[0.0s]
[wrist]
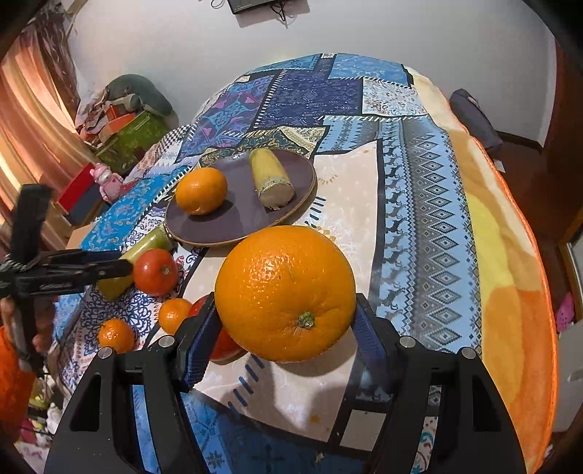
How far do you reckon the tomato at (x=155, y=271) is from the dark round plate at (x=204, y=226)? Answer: about 8.6 cm
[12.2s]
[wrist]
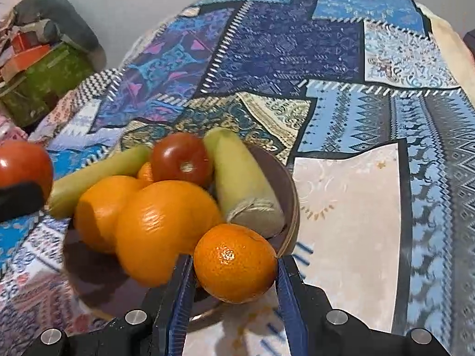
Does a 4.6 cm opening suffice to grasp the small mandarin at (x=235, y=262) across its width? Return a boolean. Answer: true
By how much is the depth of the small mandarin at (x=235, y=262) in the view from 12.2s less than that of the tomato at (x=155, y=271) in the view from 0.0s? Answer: 7.6 cm
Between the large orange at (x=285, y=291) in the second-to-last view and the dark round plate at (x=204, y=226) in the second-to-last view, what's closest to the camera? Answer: the large orange
